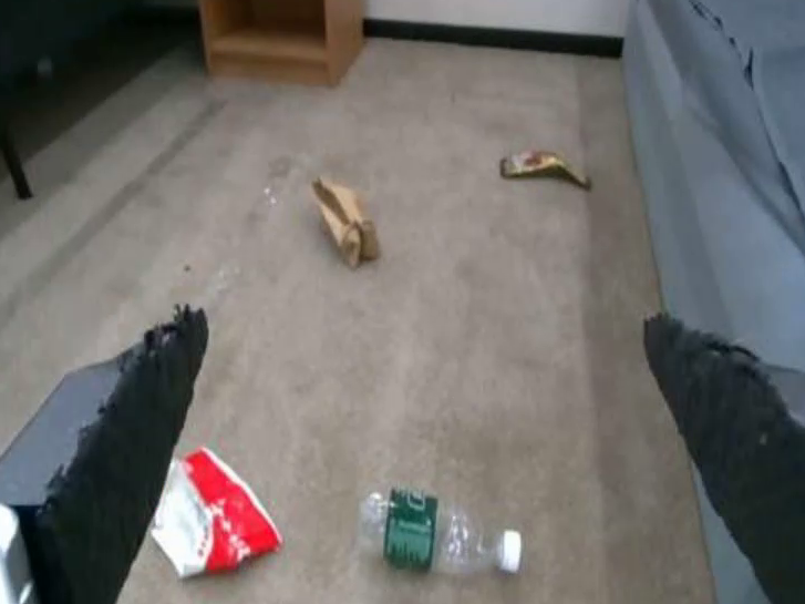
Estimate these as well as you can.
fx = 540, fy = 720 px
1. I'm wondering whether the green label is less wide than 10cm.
Yes
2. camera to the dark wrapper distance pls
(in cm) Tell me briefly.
118.5cm from the camera.
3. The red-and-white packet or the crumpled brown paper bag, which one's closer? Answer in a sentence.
The nearer one is the red-and-white packet.
